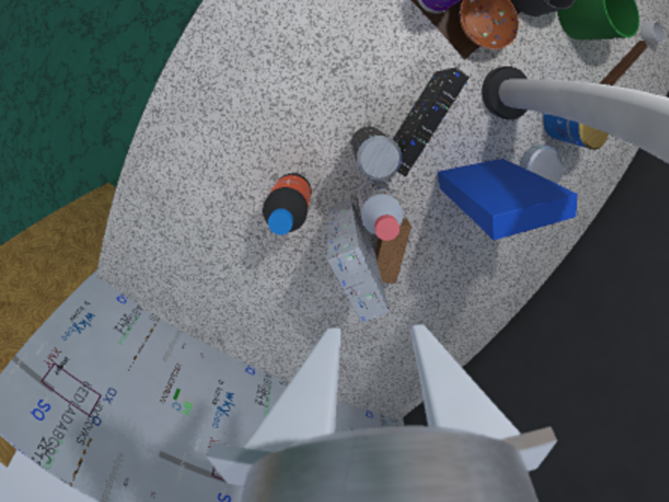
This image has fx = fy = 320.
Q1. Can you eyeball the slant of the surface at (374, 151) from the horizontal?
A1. ~1 deg

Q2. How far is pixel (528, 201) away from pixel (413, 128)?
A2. ~0.174 m

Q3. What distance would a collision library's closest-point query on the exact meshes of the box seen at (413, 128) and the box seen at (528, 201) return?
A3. ~0.070 m

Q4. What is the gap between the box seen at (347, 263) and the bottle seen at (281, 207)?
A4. ~0.034 m

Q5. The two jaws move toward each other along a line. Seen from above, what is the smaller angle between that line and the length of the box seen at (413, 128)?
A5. ~57 deg

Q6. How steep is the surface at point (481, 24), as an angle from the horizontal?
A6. ~0 deg

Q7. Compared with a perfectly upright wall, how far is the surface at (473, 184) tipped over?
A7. ~0 deg

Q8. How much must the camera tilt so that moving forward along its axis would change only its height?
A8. ~27 deg

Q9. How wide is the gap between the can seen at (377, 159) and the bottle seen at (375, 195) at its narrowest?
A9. ~0.033 m

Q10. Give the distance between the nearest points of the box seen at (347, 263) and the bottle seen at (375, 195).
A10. ~0.009 m

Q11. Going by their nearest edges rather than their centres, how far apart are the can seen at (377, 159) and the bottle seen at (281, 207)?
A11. ~0.086 m

